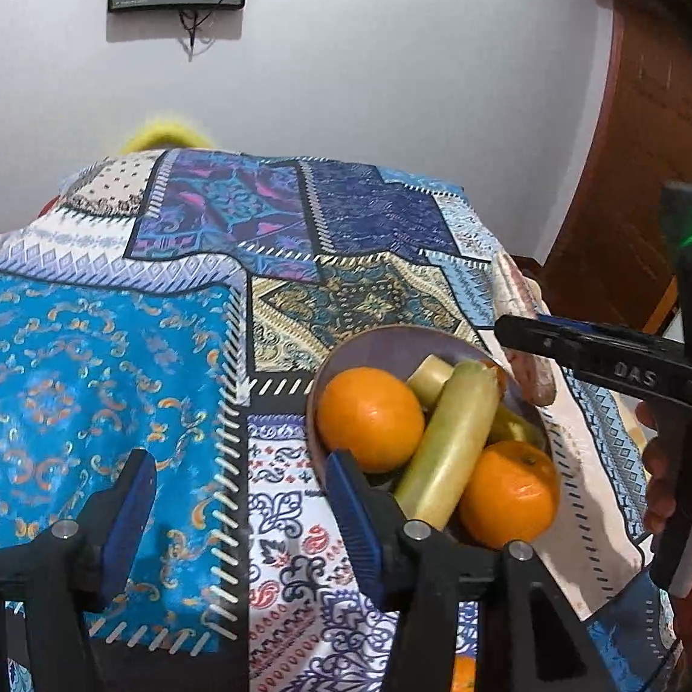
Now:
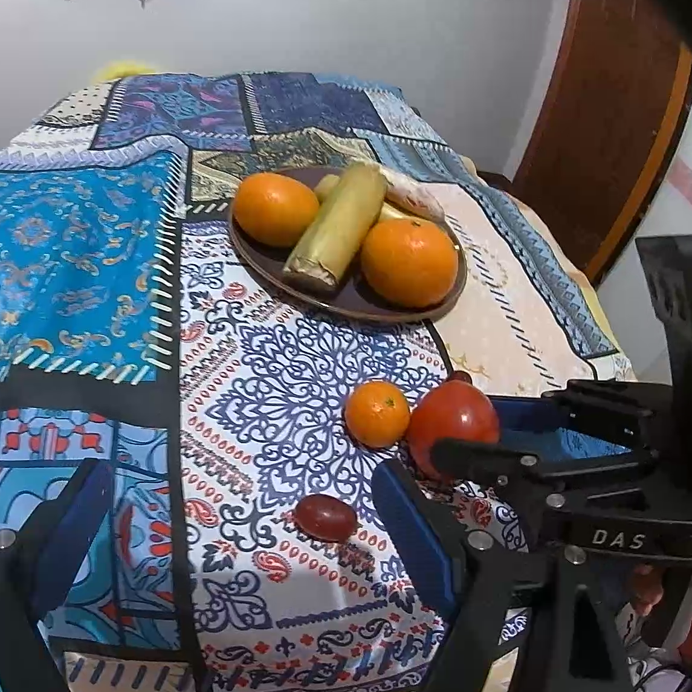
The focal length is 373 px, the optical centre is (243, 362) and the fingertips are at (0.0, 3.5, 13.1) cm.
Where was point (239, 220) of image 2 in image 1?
[323, 430]
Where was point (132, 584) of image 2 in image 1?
out of view
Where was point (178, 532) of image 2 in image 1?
out of view
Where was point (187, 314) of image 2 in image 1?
[257, 570]
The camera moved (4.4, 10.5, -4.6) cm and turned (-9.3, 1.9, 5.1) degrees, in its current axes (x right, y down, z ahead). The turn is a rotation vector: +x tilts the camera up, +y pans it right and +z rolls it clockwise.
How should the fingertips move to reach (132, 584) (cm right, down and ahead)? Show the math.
Match in image 1: out of view, so can't triangulate
Estimated depth ≈ 12.6 cm
Right of the camera ≈ -4.5 cm
Down from the camera ≈ 9.0 cm
From the fingertips = (right, down, depth) − fingertips = (-4.5, 9.0, 12.6) − (0.0, 3.5, 13.1) = (-4.5, 5.5, -0.5) cm
Between the fingers? no
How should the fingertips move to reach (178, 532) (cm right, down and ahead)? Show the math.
Match in image 1: out of view, so can't triangulate
Estimated depth ≈ 14.5 cm
Right of the camera ≈ -2.8 cm
Down from the camera ≈ 7.2 cm
From the fingertips = (right, down, depth) − fingertips = (-2.8, 7.2, 14.5) − (0.0, 3.5, 13.1) = (-2.8, 3.7, 1.4) cm
Between the fingers? no
